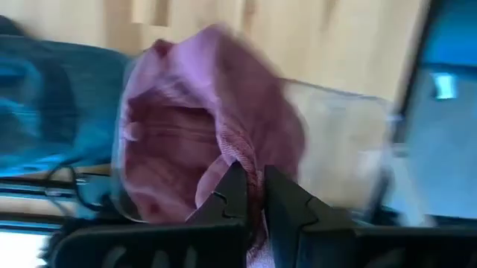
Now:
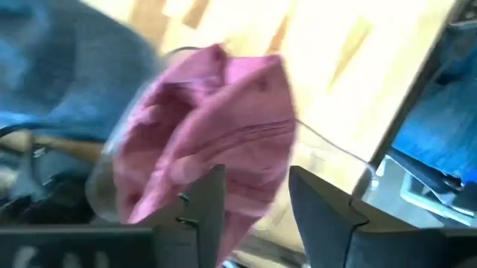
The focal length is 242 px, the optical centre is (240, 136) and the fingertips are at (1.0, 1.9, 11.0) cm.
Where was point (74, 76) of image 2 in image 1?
[77, 111]
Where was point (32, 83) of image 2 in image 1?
[47, 128]
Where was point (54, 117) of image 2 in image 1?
[79, 149]
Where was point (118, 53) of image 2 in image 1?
[107, 77]
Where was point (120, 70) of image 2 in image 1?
[113, 91]
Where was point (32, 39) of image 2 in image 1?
[32, 92]
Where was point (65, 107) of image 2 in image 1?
[84, 138]
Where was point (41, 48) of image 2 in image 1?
[42, 98]
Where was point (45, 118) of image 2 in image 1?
[72, 153]
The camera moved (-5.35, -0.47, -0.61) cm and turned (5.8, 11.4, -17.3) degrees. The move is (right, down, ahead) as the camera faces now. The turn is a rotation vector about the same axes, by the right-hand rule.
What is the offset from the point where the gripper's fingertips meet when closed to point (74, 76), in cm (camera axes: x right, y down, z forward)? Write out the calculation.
Match in image 1: (77, 111)
Lens distortion: small
Corrected for the turn = (77, 111) rotated by (-5.8, -11.4, 17.3) degrees = (14, 71)
Shift in x = 14 - 74 = -60 px
Pixels from centre = 14 - 240 = -226 px
Depth = (focal length * move right - pixels from centre * move ahead) / shift = (242 * (-5.35) - (-226) * (-0.61)) / (-60) = (-1294.7 - 137.86) / (-60) = -1432.56 / (-60) = 23.9 cm
Right of the camera ~ -16.7 cm
Down from the camera ~ -6.0 cm
Offset = (right, down, depth) - fingertips = (-16.7, -6.0, 23.9) - (1.0, 1.9, 11.0) = (-17.7, -7.9, 12.9) cm
Would the fingertips close on that exact spot? no
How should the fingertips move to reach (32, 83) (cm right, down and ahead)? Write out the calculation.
Match in image 1: (47, 128)
Lens distortion: small
Corrected for the turn = (47, 128) rotated by (-5.8, -11.4, 17.3) degrees = (-34, 77)
Shift in x = -34 - 32 = -66 px
Pixels from centre = -34 - 240 = -274 px
Depth = (focal length * move right - pixels from centre * move ahead) / shift = (242 * (-5.35) - (-274) * (-0.61)) / (-66) = (-1294.7 - 167.14) / (-66) = -1461.84 / (-66) = 22.1 cm
Right of the camera ~ -19.3 cm
Down from the camera ~ -5.0 cm
Offset = (right, down, depth) - fingertips = (-19.3, -5.0, 22.1) - (1.0, 1.9, 11.0) = (-20.3, -6.9, 11.1) cm
Would the fingertips close on that exact spot? no
